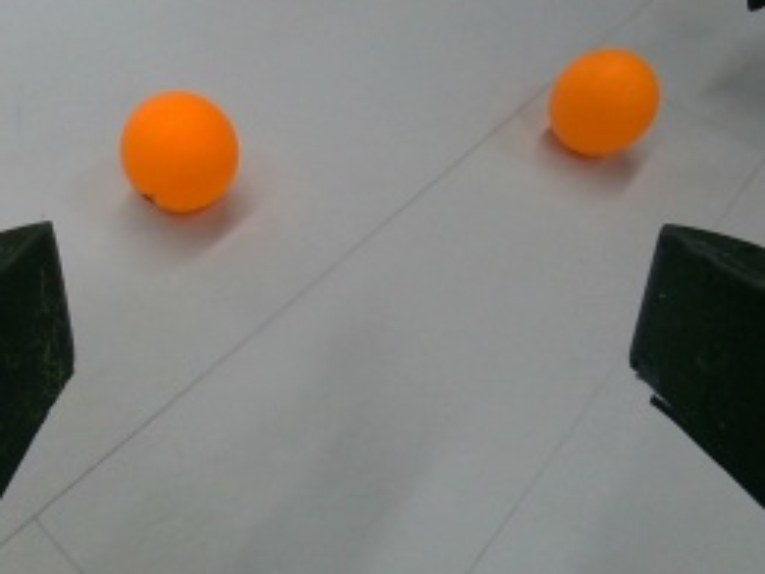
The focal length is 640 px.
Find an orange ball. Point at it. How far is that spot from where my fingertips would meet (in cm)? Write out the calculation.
Where the fingertips would meet: at (339, 281), depth ~ 10.8 cm
Orange ball: at (180, 139), depth ~ 20.7 cm
Ahead = object depth - fingertip depth = 20.7 - 10.8 = 9.9 cm
Right of the fingertips ~ -4.7 cm
Down from the fingertips ~ -5.0 cm
Distance = sqrt(ahead**2 + right**2 + down**2) = sqrt(9.9**2 + (-4.7)**2 + (-5.0)**2) = 12.0 cm
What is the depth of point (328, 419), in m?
0.188
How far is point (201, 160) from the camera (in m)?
0.208
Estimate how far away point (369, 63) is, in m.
0.292
